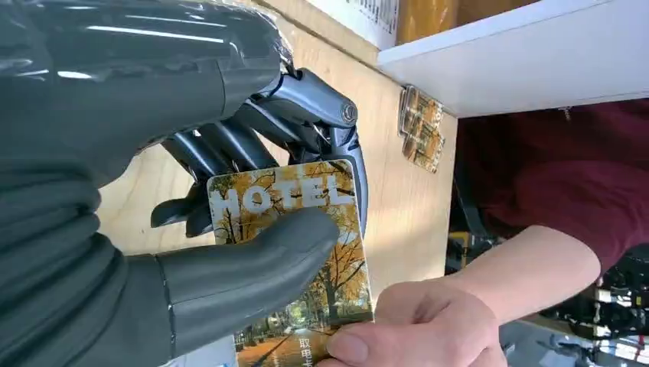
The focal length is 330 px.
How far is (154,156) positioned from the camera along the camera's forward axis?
0.194 meters

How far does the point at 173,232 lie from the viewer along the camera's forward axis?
203 millimetres

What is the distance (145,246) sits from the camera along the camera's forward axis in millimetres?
193

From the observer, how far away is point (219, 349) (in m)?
0.199

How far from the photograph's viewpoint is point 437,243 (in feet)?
1.412
